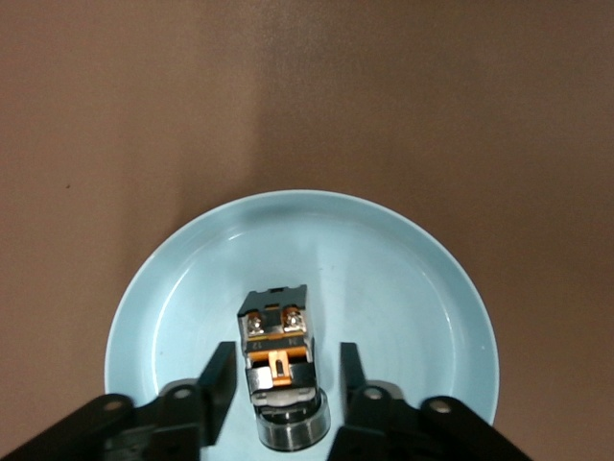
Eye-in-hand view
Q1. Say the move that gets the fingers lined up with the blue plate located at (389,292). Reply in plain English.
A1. 5 cm right and 3 cm up to line up with the blue plate.

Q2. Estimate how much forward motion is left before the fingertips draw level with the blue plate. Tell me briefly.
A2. Close to 2 cm.

